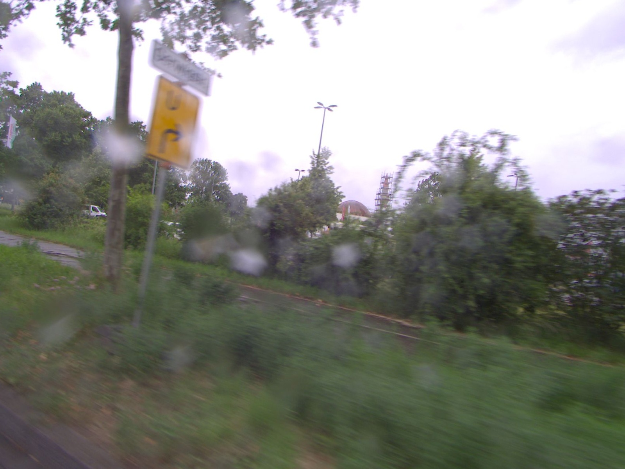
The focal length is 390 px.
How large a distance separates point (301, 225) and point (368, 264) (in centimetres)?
281

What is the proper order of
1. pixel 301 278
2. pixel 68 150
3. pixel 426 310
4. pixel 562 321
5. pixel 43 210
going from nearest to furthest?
1. pixel 426 310
2. pixel 562 321
3. pixel 301 278
4. pixel 43 210
5. pixel 68 150

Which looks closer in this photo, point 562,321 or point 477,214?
point 477,214

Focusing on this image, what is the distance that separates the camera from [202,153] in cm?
377

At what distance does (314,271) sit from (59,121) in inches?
2700

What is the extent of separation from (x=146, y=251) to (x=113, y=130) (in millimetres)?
11178

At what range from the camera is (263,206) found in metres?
12.3

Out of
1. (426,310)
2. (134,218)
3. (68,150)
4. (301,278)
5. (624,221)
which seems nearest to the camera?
(426,310)

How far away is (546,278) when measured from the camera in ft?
30.1

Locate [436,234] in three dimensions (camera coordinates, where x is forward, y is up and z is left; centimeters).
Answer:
(830, 0, -261)

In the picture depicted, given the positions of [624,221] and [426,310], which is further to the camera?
[624,221]

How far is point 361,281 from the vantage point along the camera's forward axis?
1109 centimetres

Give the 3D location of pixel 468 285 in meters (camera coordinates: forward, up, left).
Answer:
(7.81, -0.99, -3.10)

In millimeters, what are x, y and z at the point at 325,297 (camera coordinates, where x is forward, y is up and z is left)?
(10408, -1629, -346)

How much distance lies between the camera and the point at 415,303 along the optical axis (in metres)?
9.77

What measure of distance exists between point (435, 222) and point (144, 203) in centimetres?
1294

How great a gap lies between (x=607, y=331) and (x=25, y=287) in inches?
461

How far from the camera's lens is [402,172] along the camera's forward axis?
26.1 feet

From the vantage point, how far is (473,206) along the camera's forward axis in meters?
8.00

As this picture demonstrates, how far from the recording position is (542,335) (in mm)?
8503

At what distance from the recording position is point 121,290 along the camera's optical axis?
5198 mm

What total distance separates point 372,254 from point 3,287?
28.8ft

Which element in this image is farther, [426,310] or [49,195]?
[49,195]
